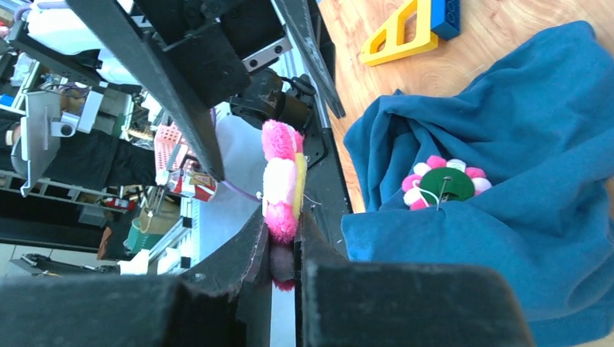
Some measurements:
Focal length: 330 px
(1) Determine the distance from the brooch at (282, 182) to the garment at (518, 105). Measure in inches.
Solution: 11.0 in
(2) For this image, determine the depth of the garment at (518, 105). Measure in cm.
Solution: 29.8 cm
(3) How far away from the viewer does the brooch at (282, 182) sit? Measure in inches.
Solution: 4.4 in
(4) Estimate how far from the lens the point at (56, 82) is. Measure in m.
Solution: 0.783 m
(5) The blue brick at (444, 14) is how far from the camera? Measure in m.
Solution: 0.390 m
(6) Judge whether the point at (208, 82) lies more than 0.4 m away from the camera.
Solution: no
